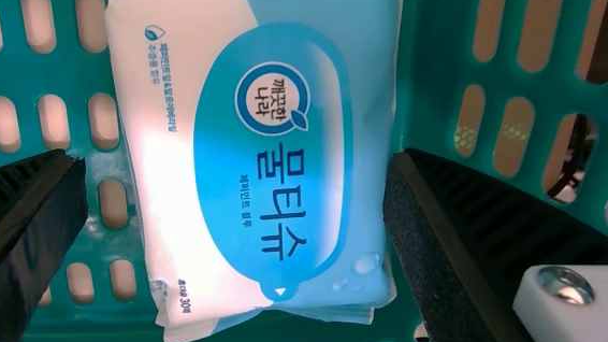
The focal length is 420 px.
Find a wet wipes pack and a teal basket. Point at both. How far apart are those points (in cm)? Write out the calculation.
Wet wipes pack: pixel (254, 24), depth ≈ 11.2 cm
Teal basket: pixel (494, 88), depth ≈ 13.2 cm
Gap across the image ≈ 7.8 cm
Depth gap = 13.2 - 11.2 = 2.0 cm
Distance = √(gap across the image² + depth gap²) = √(7.8² + 2.0²) = 8.1 cm
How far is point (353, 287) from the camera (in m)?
0.138
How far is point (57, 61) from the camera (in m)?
0.152
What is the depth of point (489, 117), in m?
0.136
